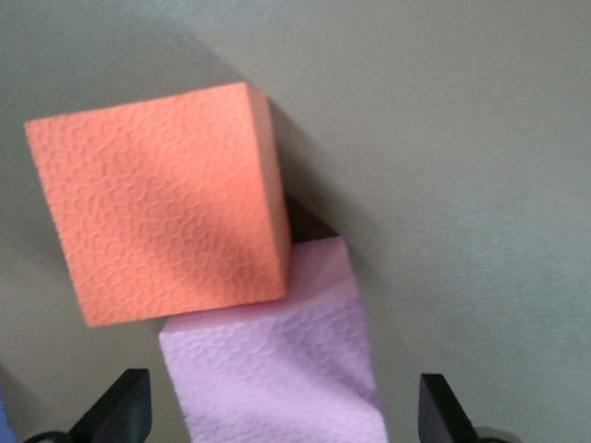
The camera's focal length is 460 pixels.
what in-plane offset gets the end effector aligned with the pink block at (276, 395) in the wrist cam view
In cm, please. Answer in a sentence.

To aim the arm at the pink block at (276, 395), jog it 0.1 cm left and 1.4 cm up.

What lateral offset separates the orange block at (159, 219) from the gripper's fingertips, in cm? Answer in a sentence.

To line the gripper up with the orange block at (159, 219), it needs to move 3.1 cm left.

